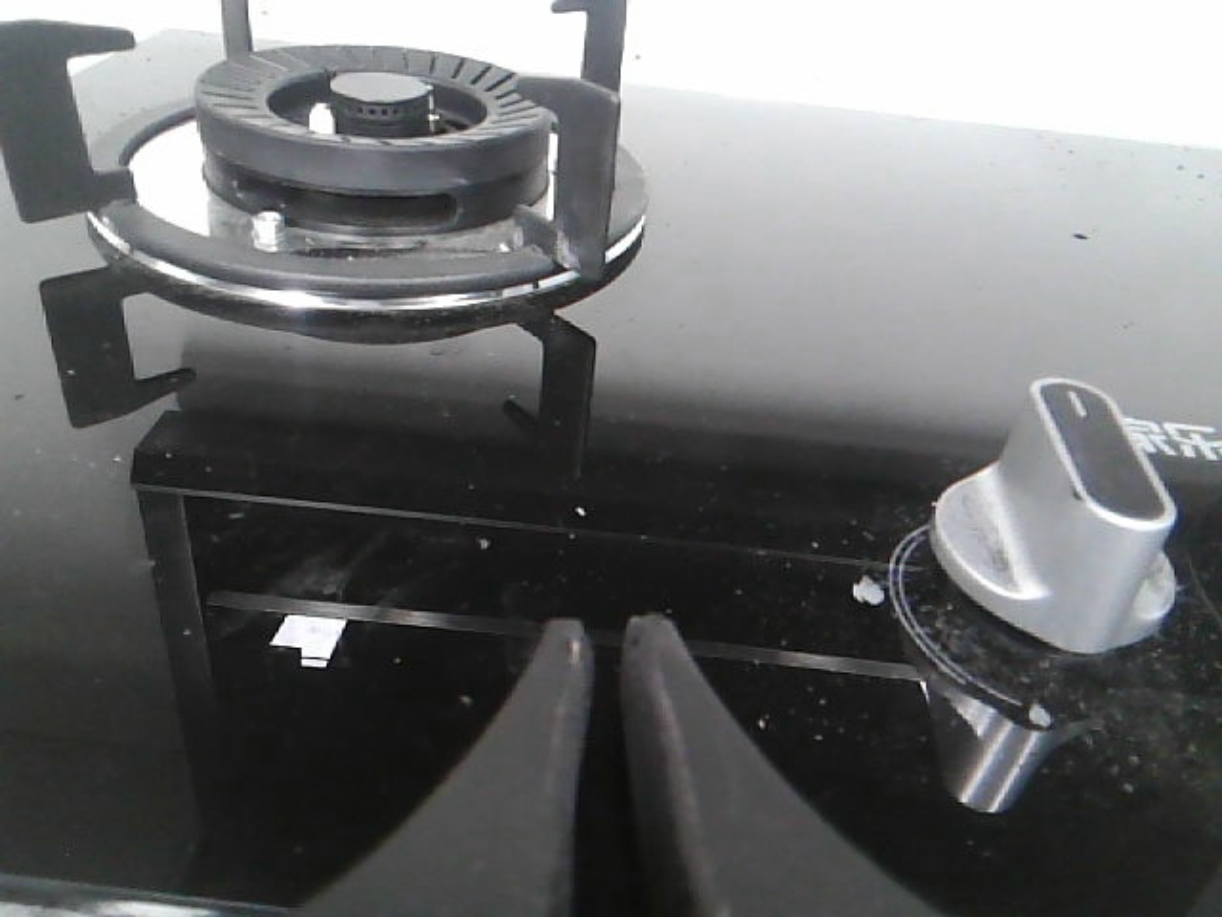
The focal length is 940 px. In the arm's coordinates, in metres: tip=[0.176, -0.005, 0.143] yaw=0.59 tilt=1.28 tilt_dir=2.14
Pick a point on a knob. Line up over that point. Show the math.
Knob: at (1054, 533)
Where the gripper would land: (586, 850)
Gap right in the image ~ 0.075 m
Gap up in the image ~ 0.041 m
Image right, in the arm's axes = (cos(yaw), sin(yaw)) = (cos(0.59), sin(0.59)) = (0.831, 0.556)
Image up, in the arm's axes = (-sin(yaw), cos(yaw)) = (-0.556, 0.831)
Move = gap right * image right + gap up * image up = 0.075 * (0.831, 0.556) + 0.041 * (-0.556, 0.831) = (0.040, 0.076) m
Target = tip + move = (0.176, -0.005) + (0.040, 0.076) = (0.216, 0.071) m
Distance to move = sqrt(0.040**2 + 0.076**2) = 0.086 m
Lined up to begin with (within 0.02 m)? 0.086 >= 0.02, so no
